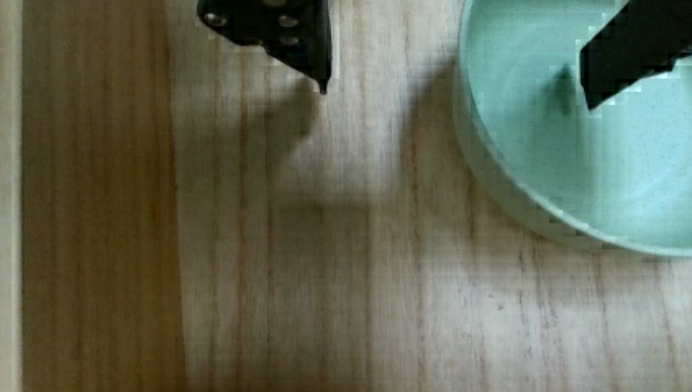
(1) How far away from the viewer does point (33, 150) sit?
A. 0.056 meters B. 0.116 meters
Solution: B
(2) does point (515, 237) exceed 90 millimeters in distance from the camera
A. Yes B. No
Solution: A
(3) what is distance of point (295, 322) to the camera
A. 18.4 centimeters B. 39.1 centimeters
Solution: A
